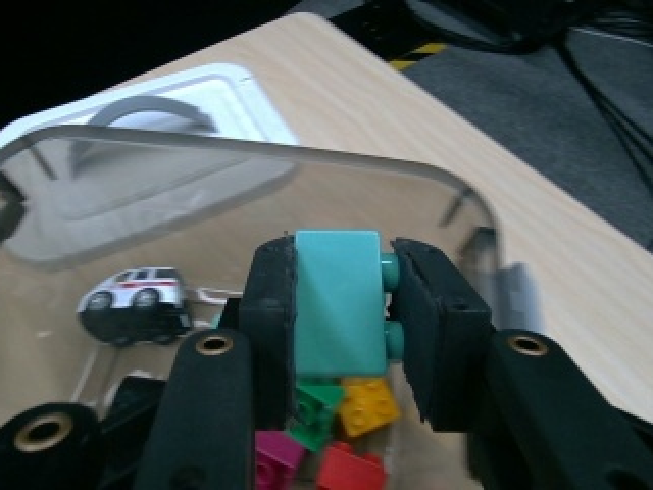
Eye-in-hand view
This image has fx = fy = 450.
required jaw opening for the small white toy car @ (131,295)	61 mm
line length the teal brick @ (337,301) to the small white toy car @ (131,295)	200 mm
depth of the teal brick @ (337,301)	95 mm
